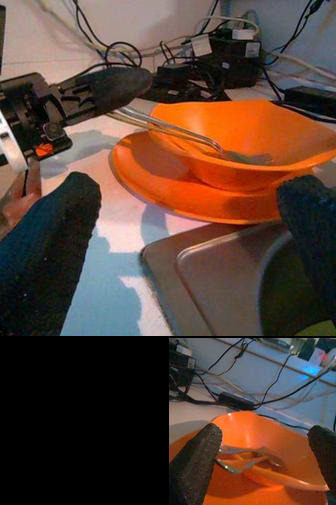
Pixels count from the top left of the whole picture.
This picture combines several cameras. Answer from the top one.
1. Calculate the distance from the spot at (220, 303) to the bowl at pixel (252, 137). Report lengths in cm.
about 22 cm
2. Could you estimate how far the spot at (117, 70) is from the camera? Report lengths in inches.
about 9 in
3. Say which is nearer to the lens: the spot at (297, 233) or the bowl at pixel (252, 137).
the spot at (297, 233)
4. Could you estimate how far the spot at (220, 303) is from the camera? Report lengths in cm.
about 16 cm
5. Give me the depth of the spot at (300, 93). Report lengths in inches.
about 21 in
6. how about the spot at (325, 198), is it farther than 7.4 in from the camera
no
